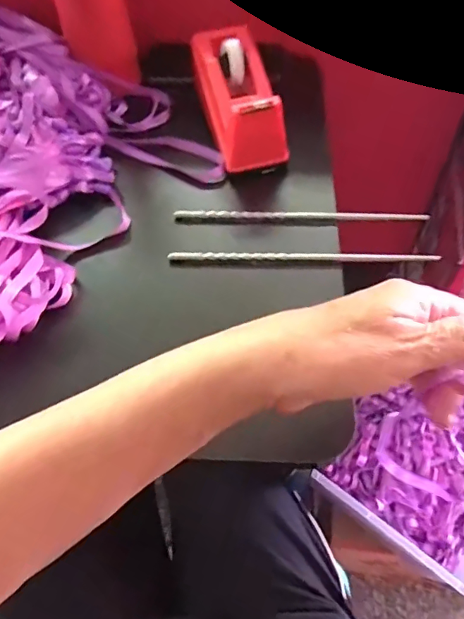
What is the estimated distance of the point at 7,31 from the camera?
20.52 inches

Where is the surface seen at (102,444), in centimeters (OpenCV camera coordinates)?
(-5.9, 6.2, 22.0)

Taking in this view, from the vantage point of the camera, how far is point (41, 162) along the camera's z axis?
443mm

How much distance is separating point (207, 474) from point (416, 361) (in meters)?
0.37

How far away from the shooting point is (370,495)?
68.6 centimetres

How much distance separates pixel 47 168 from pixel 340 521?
656 mm

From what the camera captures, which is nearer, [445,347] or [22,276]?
[445,347]

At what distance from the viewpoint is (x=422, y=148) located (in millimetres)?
737

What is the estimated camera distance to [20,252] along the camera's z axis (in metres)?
0.40

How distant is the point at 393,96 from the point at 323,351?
64.1 cm

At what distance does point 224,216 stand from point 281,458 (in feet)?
0.72

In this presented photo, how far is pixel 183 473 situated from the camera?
0.53 metres

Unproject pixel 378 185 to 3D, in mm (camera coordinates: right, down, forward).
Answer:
(233, -198, 766)

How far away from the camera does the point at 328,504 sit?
2.521ft

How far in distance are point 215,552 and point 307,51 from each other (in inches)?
26.56

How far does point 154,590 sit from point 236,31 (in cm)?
56.6

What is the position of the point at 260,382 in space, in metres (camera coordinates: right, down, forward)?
(0.013, 0.032, 0.211)

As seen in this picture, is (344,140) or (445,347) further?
(344,140)

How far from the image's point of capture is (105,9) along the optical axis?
50.1 cm

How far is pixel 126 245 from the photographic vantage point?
43.9 centimetres

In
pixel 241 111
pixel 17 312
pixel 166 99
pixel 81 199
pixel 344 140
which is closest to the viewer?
pixel 17 312

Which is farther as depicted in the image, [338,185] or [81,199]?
[338,185]

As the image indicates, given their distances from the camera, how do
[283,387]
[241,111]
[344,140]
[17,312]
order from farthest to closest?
[344,140], [241,111], [17,312], [283,387]
